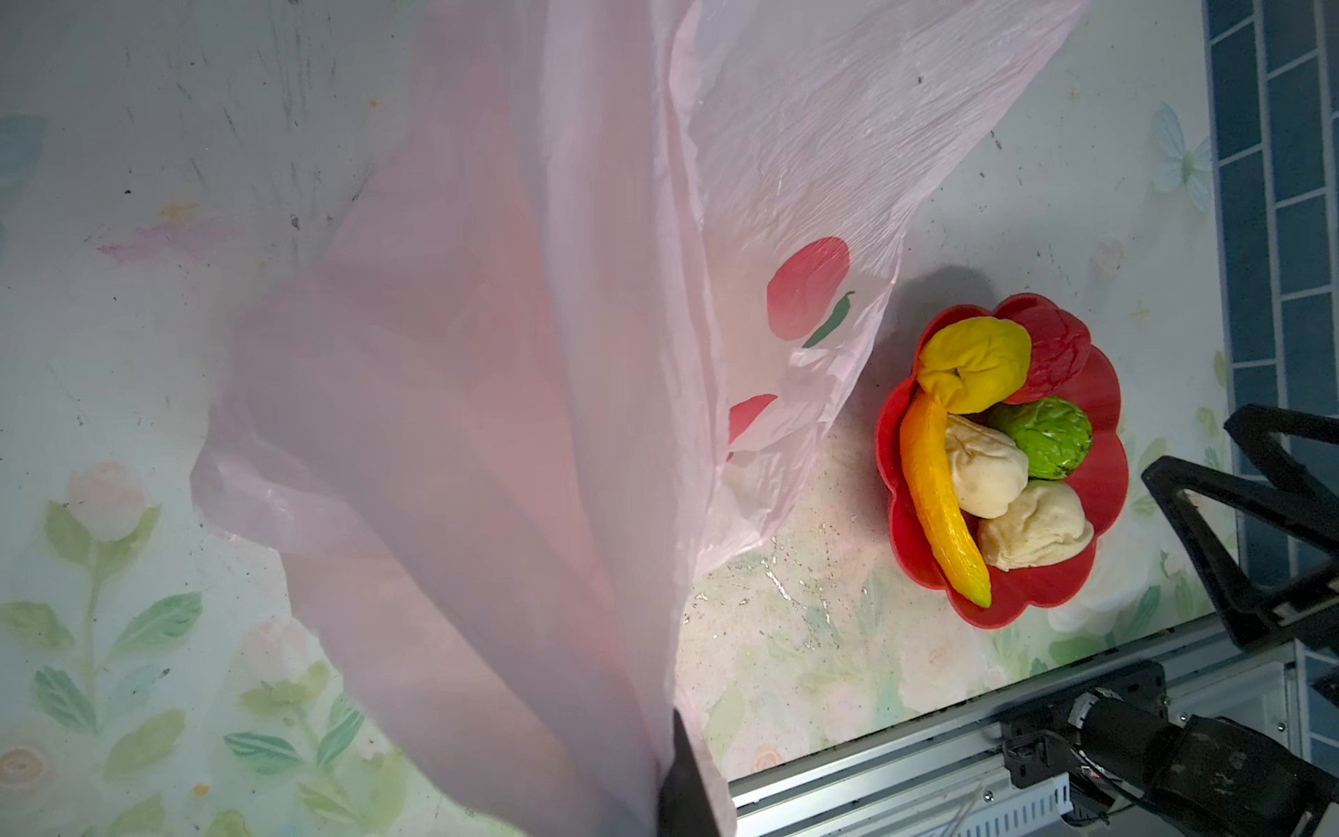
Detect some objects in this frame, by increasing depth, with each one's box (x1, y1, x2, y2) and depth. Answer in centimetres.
- yellow bell pepper: [917, 316, 1031, 414], 33.6 cm
- red toy vegetable: [999, 301, 1092, 405], 35.3 cm
- white dumpling: [946, 414, 1029, 519], 36.2 cm
- yellow bell pepper: [900, 390, 992, 608], 36.7 cm
- green vegetable: [985, 397, 1093, 480], 37.1 cm
- white dumpling: [978, 480, 1094, 571], 37.7 cm

